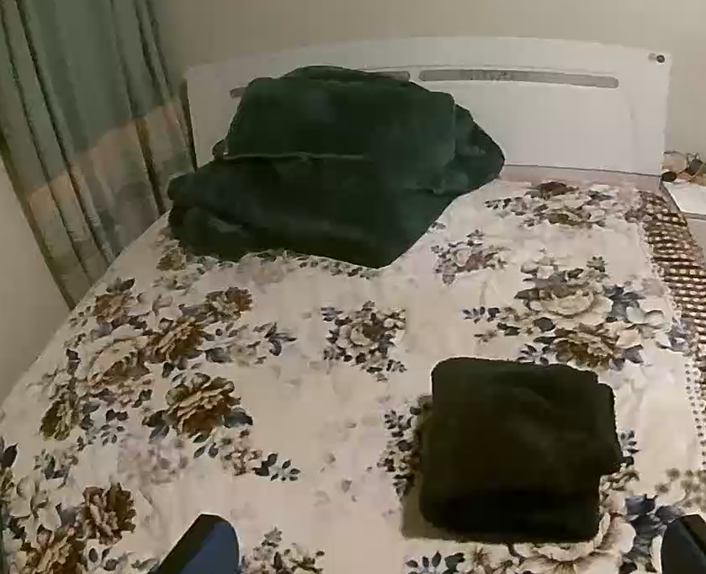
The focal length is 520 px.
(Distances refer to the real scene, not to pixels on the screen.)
d(pixel (398, 281), pixel (348, 44)): 1.0 m.
d(pixel (158, 260), pixel (511, 111)): 1.2 m.
d(pixel (480, 191), pixel (599, 10)): 0.8 m.
range to pixel (480, 191): 1.5 m.
camera depth of pixel (511, 111): 1.6 m.
